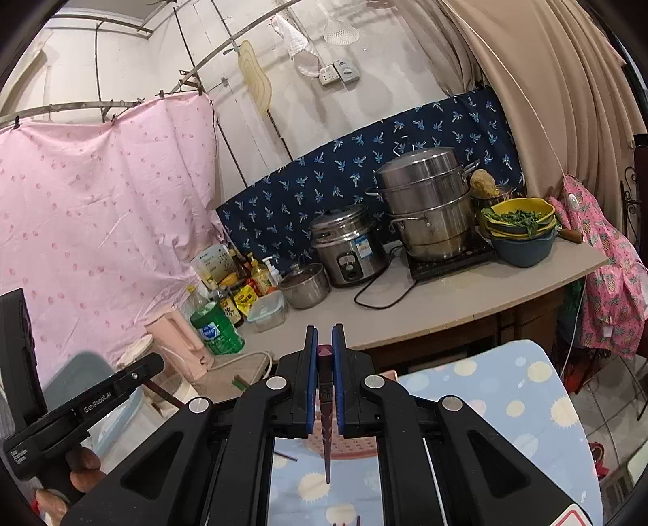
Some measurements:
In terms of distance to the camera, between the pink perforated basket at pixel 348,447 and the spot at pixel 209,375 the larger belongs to the spot at pixel 209,375.
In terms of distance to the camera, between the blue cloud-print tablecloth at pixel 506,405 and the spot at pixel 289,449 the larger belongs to the spot at pixel 289,449.
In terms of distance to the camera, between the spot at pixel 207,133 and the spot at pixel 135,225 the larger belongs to the spot at pixel 207,133.
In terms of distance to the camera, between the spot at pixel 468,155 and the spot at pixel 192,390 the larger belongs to the spot at pixel 468,155.
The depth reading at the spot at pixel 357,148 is ninety-five centimetres.
